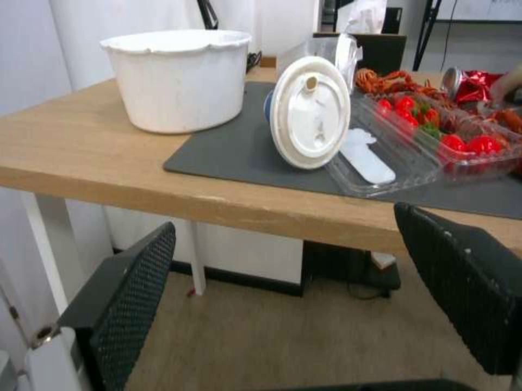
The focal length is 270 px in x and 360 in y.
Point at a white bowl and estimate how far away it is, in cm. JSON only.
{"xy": [180, 77], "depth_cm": 34.4}
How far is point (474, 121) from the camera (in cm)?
33.4
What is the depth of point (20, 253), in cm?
95.8
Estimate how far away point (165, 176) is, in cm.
29.9
